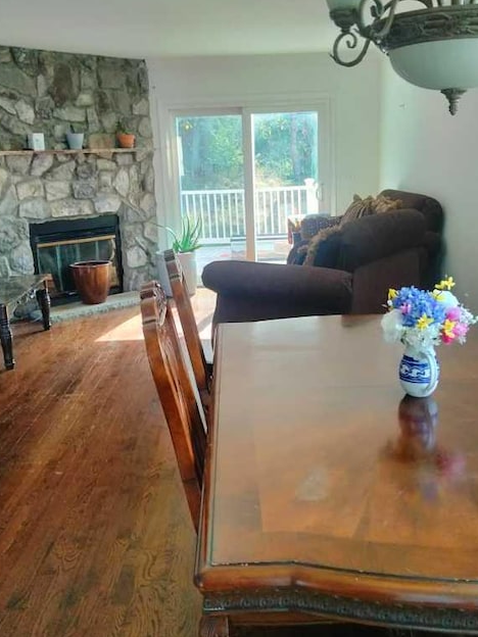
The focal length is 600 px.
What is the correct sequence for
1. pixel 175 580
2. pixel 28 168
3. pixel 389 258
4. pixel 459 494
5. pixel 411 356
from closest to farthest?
pixel 459 494 < pixel 411 356 < pixel 175 580 < pixel 389 258 < pixel 28 168

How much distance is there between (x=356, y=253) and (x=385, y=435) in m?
2.37

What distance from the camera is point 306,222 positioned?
5.52 metres

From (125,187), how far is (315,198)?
2.05 metres

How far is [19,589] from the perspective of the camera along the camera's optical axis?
1.95 m

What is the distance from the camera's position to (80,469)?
8.99 ft

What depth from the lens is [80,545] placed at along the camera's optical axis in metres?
2.18

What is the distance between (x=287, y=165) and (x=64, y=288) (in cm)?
269

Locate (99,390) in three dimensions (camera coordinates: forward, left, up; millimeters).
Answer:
(3725, 862, -445)

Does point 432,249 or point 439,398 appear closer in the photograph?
point 439,398

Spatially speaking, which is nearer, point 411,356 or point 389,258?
point 411,356

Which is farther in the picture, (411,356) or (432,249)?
(432,249)

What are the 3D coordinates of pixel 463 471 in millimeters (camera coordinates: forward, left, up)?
(1100, -413, -281)

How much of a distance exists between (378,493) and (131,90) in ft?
19.2

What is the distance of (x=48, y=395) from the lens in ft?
12.1

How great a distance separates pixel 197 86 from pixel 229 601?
6.08 metres

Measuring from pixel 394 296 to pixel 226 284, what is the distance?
218cm

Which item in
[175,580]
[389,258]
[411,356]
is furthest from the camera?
[389,258]

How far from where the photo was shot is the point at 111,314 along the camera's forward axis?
571 cm

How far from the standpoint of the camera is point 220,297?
3.72m

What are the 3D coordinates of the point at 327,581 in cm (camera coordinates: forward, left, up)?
(84, -12, -37)

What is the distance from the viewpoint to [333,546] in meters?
0.89

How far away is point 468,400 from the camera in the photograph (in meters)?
1.42
